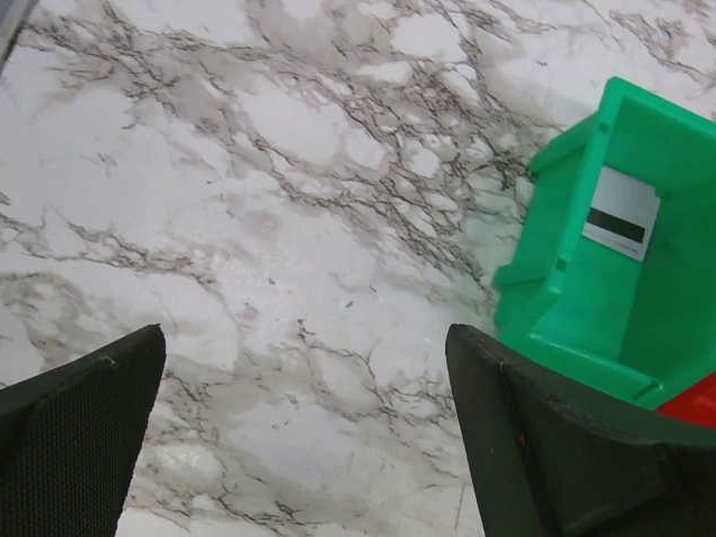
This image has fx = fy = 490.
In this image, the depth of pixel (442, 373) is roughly 341 mm.
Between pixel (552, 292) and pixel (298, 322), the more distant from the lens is pixel (298, 322).
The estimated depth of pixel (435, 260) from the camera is 350 mm.
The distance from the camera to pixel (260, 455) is 312 mm.
